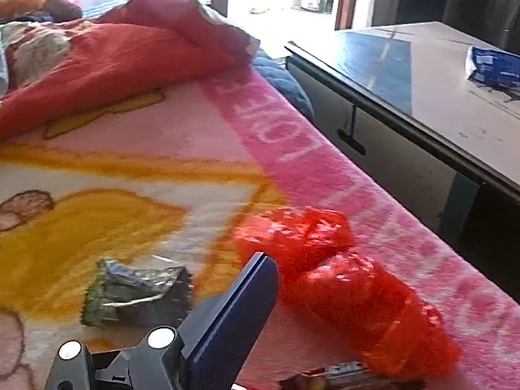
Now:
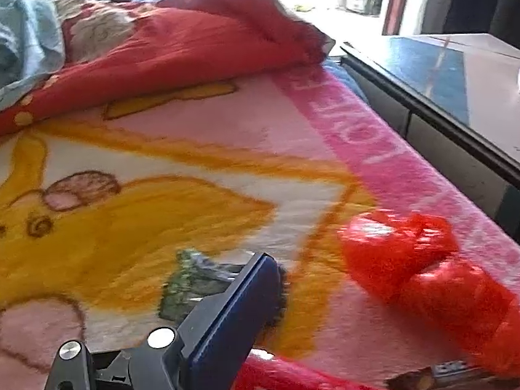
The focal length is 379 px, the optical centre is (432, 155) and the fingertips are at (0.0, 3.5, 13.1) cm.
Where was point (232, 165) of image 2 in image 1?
[153, 173]
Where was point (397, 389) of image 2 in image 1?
out of view
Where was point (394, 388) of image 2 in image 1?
[288, 389]
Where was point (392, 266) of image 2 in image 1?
[281, 264]
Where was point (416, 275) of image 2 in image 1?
[305, 273]
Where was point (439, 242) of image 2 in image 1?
[328, 238]
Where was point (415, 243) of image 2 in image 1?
[305, 240]
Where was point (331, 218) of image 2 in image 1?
[239, 219]
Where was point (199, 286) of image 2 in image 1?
[112, 292]
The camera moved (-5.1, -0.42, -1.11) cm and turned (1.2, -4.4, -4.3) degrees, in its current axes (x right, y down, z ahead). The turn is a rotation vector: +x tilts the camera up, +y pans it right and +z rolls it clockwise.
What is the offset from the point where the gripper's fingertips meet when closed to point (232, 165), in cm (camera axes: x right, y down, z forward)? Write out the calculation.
Match in image 1: (153, 173)
Lens distortion: too large to triangulate
Depth by eye ≈ 28.9 cm
Right of the camera ≈ -16.9 cm
Down from the camera ≈ 0.9 cm
From the fingertips = (right, down, depth) − fingertips = (-16.9, 0.9, 28.9) − (0.0, 3.5, 13.1) = (-16.9, -2.6, 15.8) cm
Between the fingers? no
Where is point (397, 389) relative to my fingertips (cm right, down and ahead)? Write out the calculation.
Match in image 1: out of view, so can't triangulate
Depth by eye ≈ 16.9 cm
Right of the camera ≈ -1.8 cm
Down from the camera ≈ 12.2 cm
From the fingertips = (right, down, depth) − fingertips = (-1.8, 12.2, 16.9) − (0.0, 3.5, 13.1) = (-1.8, 8.7, 3.8) cm
Between the fingers? no
